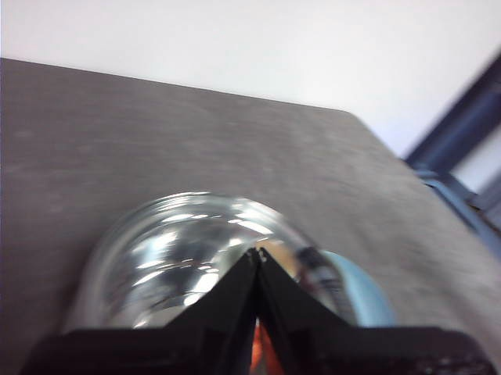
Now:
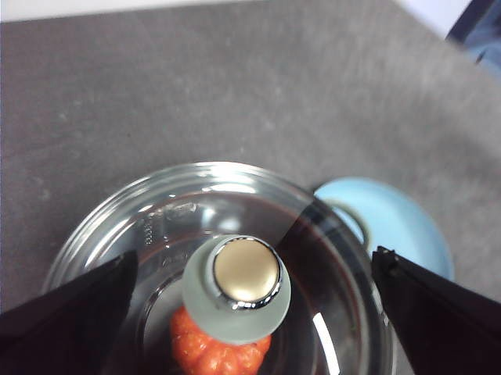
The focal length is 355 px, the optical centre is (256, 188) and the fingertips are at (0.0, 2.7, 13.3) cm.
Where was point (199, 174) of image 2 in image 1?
[229, 206]
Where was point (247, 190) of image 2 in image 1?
[262, 230]
